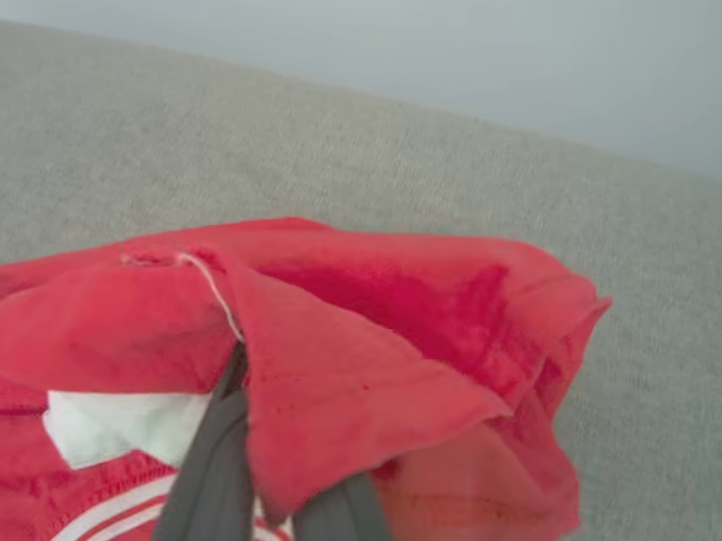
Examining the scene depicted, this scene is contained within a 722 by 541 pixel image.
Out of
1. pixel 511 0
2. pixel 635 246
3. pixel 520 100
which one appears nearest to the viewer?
pixel 635 246

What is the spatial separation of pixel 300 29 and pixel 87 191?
31.3 centimetres

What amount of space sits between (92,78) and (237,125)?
128 millimetres

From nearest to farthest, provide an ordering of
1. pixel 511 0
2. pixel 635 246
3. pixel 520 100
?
pixel 635 246 < pixel 511 0 < pixel 520 100

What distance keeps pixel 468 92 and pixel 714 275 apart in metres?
0.300

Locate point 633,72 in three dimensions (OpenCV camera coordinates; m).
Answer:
(0.225, -0.166, 0.425)

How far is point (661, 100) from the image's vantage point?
443 mm

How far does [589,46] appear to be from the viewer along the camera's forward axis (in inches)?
16.27

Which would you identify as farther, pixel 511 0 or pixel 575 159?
pixel 511 0

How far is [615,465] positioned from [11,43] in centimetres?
48.6

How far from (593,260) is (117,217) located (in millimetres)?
254

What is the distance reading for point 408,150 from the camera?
0.289 metres

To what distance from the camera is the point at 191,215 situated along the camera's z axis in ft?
0.824

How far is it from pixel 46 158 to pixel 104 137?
40 mm

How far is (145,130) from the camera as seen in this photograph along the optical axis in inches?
11.14

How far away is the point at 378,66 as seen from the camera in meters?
0.492

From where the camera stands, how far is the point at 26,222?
24.6 centimetres

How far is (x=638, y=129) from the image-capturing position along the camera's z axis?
478 mm

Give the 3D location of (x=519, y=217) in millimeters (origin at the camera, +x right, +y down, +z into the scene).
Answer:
(82, -29, 267)

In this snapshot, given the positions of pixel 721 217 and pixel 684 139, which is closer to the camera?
pixel 721 217

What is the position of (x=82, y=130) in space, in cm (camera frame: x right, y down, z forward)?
(-18.4, -9.3, 28.1)

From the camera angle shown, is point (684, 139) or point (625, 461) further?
point (684, 139)

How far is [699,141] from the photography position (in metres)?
0.473
